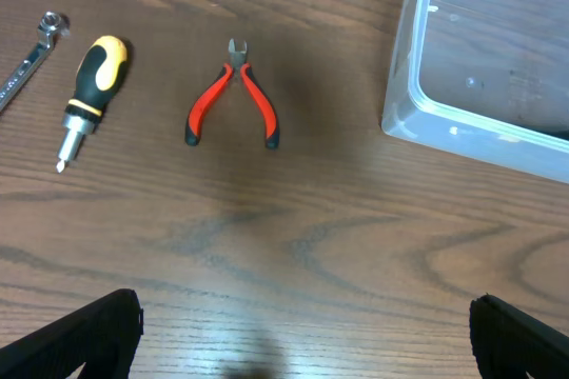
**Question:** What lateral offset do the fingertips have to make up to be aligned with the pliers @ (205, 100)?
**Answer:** Looks like 9.1 centimeters left.

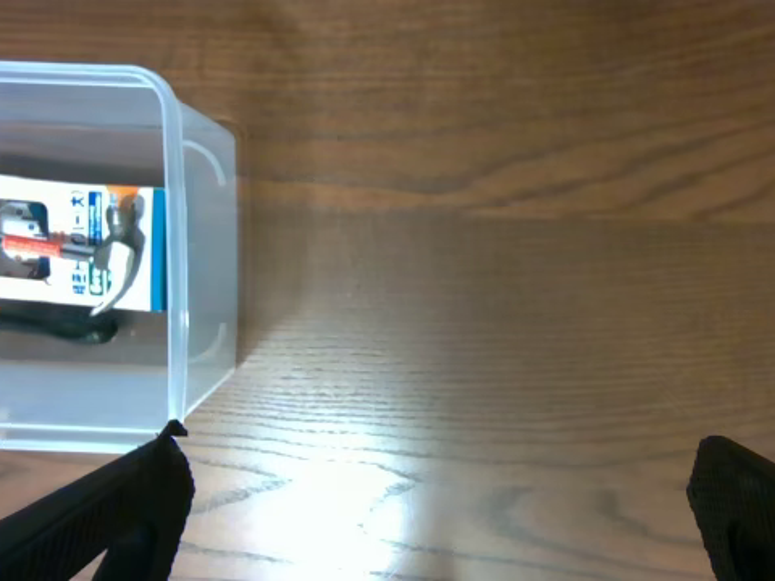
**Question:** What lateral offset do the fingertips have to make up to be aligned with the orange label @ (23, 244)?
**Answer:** Looks like 25.2 centimeters left.

